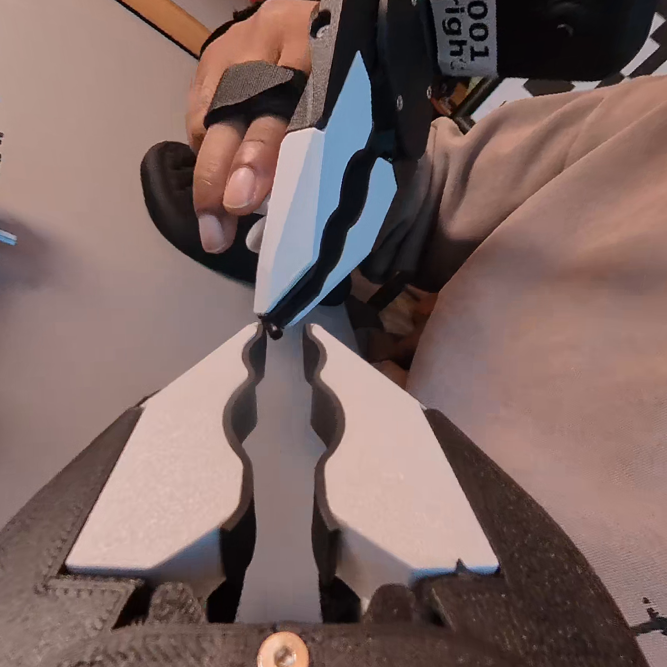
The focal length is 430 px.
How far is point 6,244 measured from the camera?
0.19m

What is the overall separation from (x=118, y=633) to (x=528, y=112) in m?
0.43

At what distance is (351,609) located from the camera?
17.9 centimetres

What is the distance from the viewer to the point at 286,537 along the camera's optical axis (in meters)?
0.19

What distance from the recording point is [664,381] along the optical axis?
203mm

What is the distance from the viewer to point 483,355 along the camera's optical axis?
0.26 meters

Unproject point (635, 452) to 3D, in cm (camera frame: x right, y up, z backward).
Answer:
(12.7, -5.3, -19.6)

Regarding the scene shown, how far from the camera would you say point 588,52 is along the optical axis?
0.601 ft

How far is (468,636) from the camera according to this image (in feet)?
0.18

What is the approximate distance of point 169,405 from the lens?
0.299 feet

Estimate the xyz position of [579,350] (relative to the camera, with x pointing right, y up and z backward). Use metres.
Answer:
(0.120, -0.011, -0.230)

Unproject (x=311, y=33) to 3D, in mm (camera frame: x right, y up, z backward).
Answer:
(-10, 104, -159)

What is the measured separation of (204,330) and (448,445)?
18.4 cm

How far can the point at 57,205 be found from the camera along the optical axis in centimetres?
22.5
